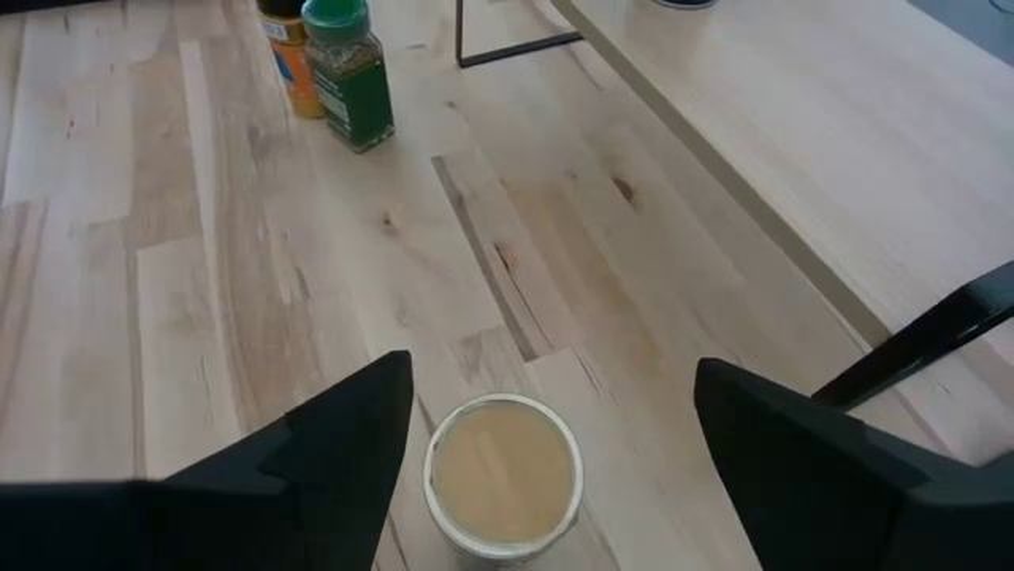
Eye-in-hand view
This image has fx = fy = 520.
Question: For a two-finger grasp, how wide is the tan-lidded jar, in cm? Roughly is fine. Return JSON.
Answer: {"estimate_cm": 6}

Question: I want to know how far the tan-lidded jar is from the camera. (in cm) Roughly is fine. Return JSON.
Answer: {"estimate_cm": 19}

